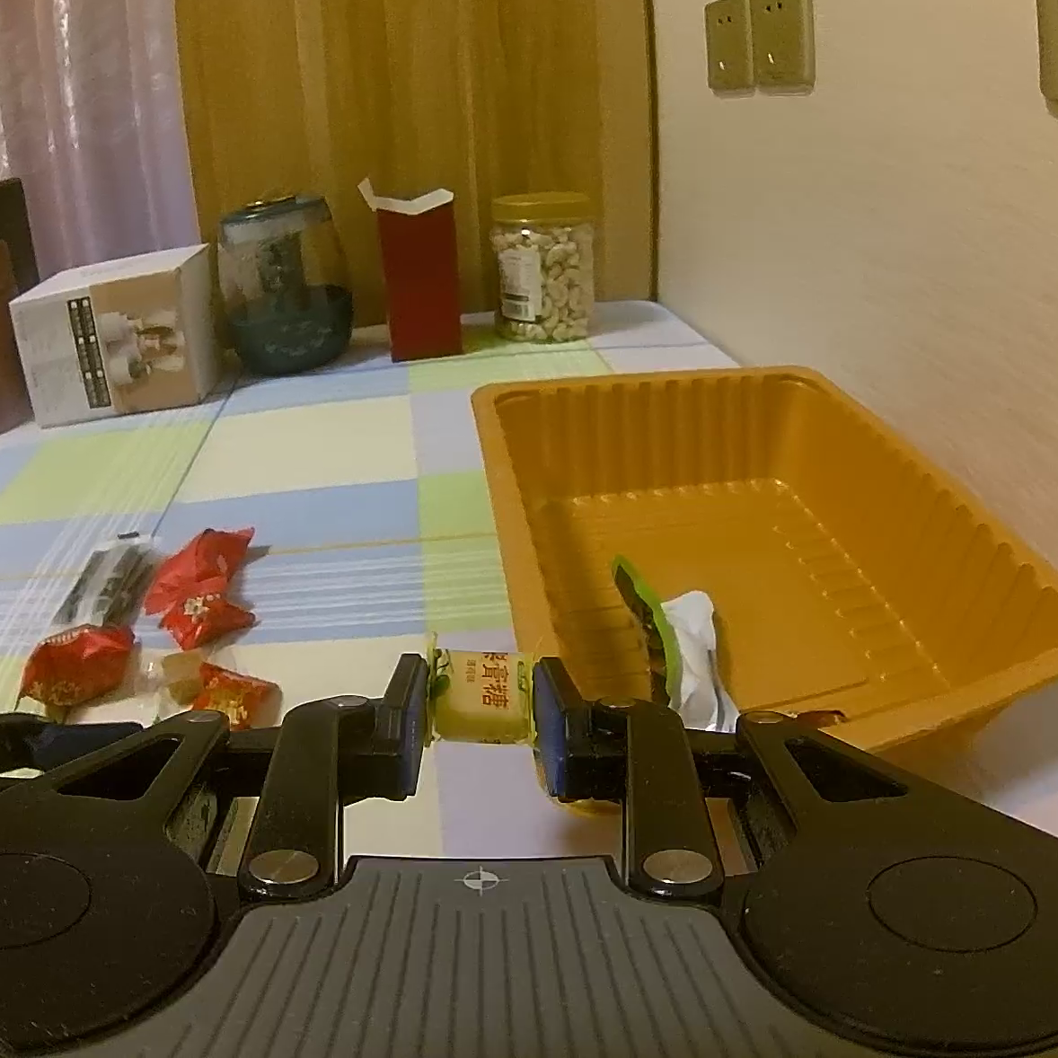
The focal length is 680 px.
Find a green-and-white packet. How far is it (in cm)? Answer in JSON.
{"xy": [671, 637], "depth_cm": 24.1}
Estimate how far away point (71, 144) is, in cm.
119.8
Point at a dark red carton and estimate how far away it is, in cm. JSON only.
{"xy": [419, 277], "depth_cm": 57.6}
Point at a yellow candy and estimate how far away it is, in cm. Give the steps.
Pixel: (482, 695)
Edges: (479, 743), (484, 652)
Span in pixels = √((484 - 479)² + (743 - 652)²) = 91 px
Actual span ≈ 1.9 cm
Depth = focal length × actual span / span in pixels = 680 × 1.9 / 91 = 14.2 cm
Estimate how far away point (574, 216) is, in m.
0.59
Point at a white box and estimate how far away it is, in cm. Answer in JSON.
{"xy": [123, 349], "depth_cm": 54.3}
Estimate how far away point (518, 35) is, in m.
0.58
